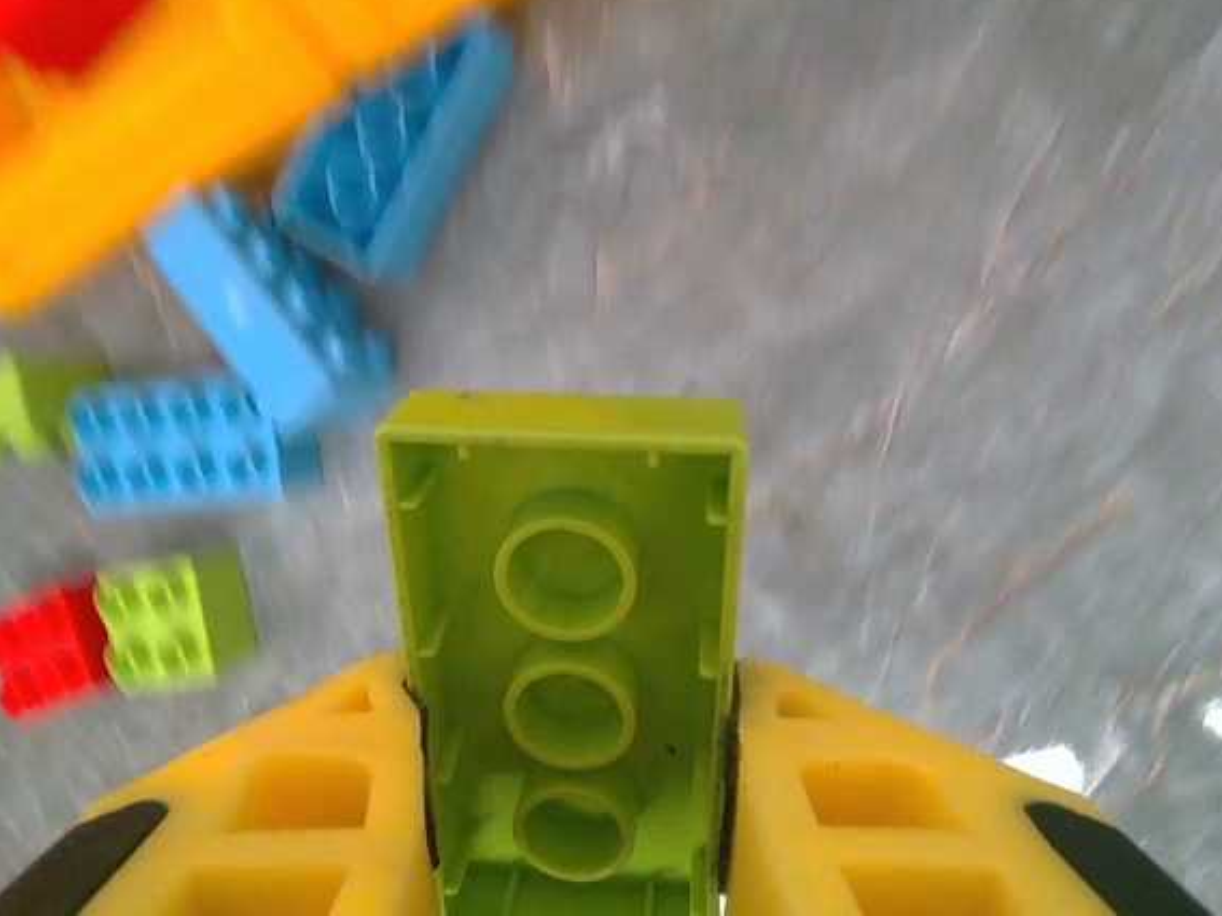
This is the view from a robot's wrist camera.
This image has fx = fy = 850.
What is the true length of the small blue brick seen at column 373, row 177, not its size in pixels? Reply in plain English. 5.9 cm.
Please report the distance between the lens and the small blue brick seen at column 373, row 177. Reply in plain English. 20.3 cm or so.
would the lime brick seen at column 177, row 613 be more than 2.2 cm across yes
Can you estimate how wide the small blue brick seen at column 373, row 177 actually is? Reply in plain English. Best guess: 3.4 cm.
